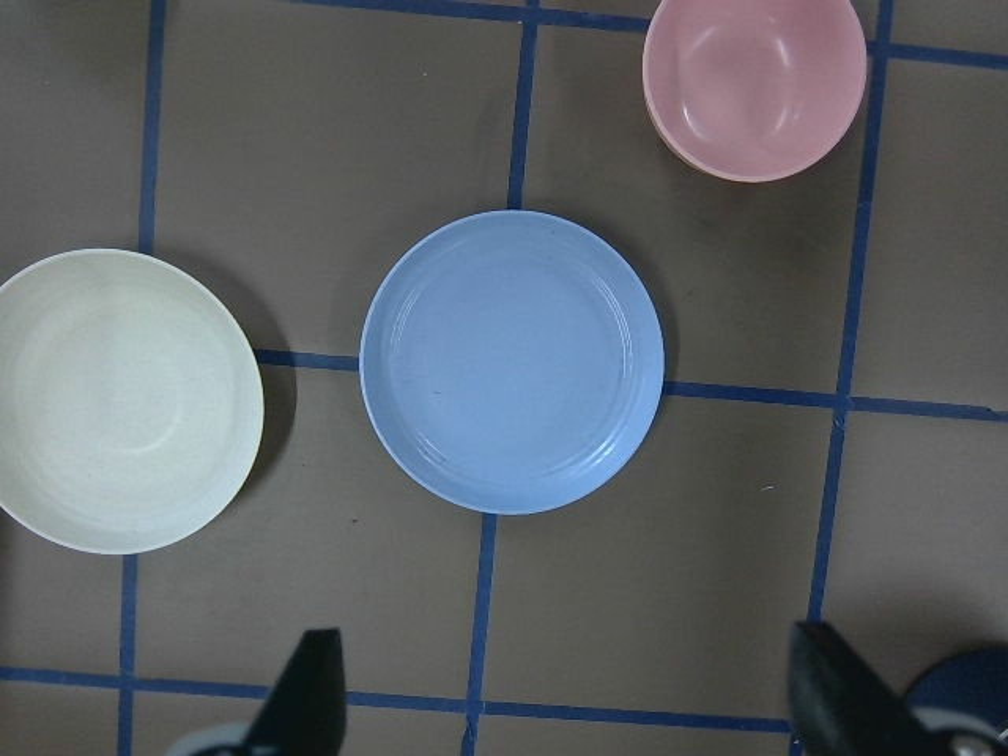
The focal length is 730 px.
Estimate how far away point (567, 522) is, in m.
0.52
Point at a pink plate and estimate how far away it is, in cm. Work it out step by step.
Location: (753, 82)
Edges: (644, 90), (862, 90)
Apparent size = 862 - 644 = 218 px
True size: about 13.2 cm
Distance = focal length * true size / apparent size = 730 * 13.2 / 218 = 44.2 cm
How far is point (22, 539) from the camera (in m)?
0.51
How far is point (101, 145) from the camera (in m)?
0.49
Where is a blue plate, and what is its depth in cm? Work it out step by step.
Location: (512, 355)
Edges: (361, 362), (662, 362)
Apparent size = 662 - 361 = 301 px
True size: about 20.1 cm
Distance = focal length * true size / apparent size = 730 * 20.1 / 301 = 48.7 cm
